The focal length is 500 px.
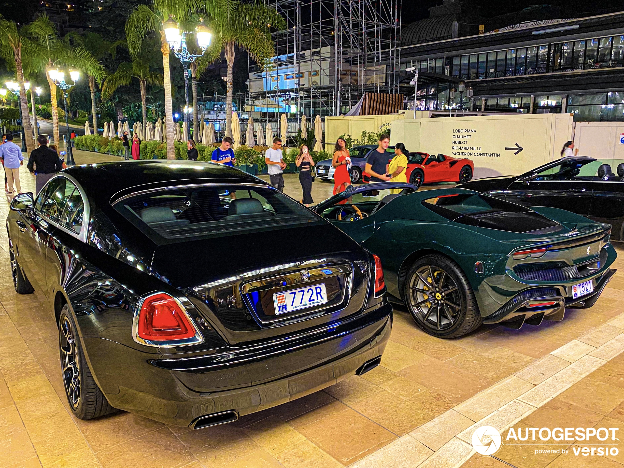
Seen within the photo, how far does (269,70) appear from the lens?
1270 inches

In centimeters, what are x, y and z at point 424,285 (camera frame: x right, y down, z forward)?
(106, 49, 473)

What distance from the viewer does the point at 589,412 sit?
3.33 m

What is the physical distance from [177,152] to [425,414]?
23056 mm

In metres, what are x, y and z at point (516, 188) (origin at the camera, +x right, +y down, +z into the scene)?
(3.65, -0.81, 8.88)

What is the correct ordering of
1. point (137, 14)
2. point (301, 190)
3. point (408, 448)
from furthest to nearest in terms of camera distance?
point (137, 14) > point (301, 190) > point (408, 448)

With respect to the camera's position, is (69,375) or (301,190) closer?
(69,375)

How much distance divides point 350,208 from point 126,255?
3638 millimetres

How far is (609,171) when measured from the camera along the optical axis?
8.12 metres

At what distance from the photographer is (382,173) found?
913 centimetres

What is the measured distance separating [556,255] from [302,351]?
265cm

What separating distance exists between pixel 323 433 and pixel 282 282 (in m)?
1.06

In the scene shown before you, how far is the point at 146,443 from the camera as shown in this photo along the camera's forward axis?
9.97 feet

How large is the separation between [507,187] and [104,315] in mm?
7903

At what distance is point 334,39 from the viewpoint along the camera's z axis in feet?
92.3

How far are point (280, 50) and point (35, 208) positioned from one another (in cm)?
4766

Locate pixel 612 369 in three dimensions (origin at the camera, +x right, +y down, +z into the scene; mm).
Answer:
(2378, 1075, 3941)

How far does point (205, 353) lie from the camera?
259 cm

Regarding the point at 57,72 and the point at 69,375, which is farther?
the point at 57,72

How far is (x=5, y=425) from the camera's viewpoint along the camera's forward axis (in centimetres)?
318

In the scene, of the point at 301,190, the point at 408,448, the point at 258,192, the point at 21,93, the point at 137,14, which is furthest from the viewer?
the point at 21,93

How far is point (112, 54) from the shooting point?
43.4 meters

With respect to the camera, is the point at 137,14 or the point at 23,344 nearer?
the point at 23,344
